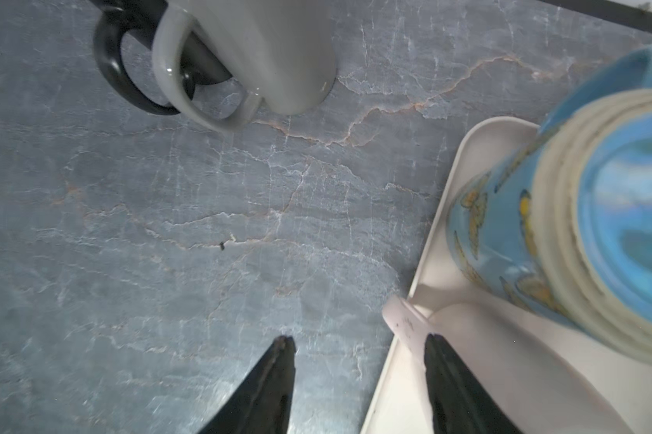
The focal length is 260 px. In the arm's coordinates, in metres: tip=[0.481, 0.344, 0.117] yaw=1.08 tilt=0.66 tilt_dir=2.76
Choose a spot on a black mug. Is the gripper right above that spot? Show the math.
Black mug: pixel (131, 3)
Going straight down, the gripper lands at: (367, 299)
Gap right in the picture ≈ -0.130 m
Gap up in the picture ≈ 0.162 m
Picture right, in the arm's axes = (cos(yaw), sin(yaw)) = (cos(1.08), sin(1.08)) = (0.471, 0.882)
Picture up, in the arm's axes = (-sin(yaw), cos(yaw)) = (-0.882, 0.471)
Move = gap right × picture right + gap up × picture up = -0.130 × (0.471, 0.882) + 0.162 × (-0.882, 0.471) = (-0.204, -0.038) m
Target = tip + move = (0.481, 0.344) + (-0.204, -0.038) = (0.277, 0.306) m
Length of the move = √((-0.204)² + (-0.038)²) = 0.208 m
Lined up (within 0.02 m)? 0.208 ≥ 0.02, so no
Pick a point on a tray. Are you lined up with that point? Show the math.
Tray: pixel (648, 392)
Going straight down, the gripper lands at: (367, 299)
Gap right in the picture ≈ 0.184 m
Gap up in the picture ≈ -0.052 m
Picture right, in the arm's axes = (cos(yaw), sin(yaw)) = (cos(1.08), sin(1.08)) = (0.471, 0.882)
Picture up, in the arm's axes = (-sin(yaw), cos(yaw)) = (-0.882, 0.471)
Move = gap right × picture right + gap up × picture up = 0.184 × (0.471, 0.882) + (-0.052) × (-0.882, 0.471) = (0.133, 0.138) m
Target = tip + move = (0.481, 0.344) + (0.133, 0.138) = (0.614, 0.482) m
Length of the move = √(0.133² + 0.138²) = 0.192 m
Lined up (within 0.02 m)? 0.192 ≥ 0.02, so no
